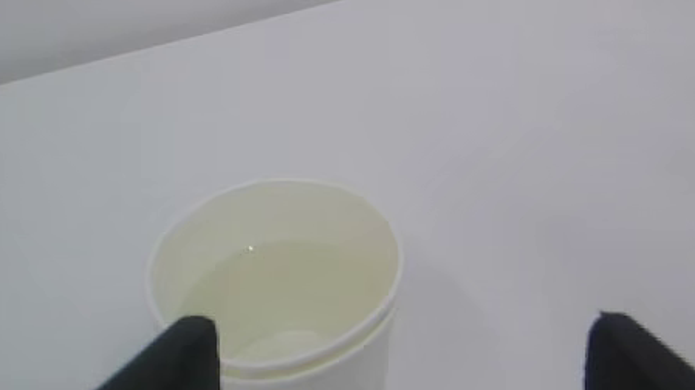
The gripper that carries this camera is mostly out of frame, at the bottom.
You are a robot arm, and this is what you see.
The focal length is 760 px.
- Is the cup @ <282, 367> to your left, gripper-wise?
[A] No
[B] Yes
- B
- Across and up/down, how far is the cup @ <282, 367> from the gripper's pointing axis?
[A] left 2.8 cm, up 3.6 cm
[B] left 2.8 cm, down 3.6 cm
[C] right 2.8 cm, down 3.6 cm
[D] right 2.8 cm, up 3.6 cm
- B
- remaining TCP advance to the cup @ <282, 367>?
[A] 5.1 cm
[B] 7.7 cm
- A
